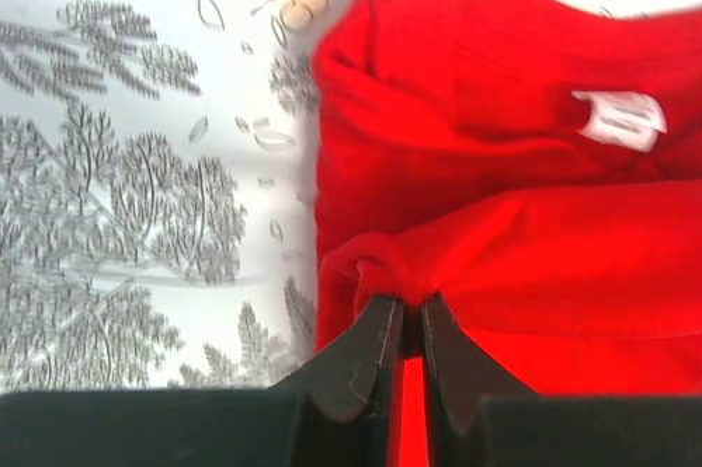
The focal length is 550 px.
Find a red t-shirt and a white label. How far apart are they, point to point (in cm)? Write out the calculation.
Red t-shirt: at (614, 269), depth ≈ 16.2 cm
White label: at (629, 119), depth ≈ 17.7 cm
Gap across the image ≈ 4.8 cm
Depth gap = 17.7 - 16.2 = 1.5 cm
Straight-line distance = sqrt(gap across the image^2 + depth gap^2) = sqrt(4.8^2 + 1.5^2) = 5.0 cm
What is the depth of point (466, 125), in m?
0.175
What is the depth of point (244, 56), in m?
0.145
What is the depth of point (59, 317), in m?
0.167
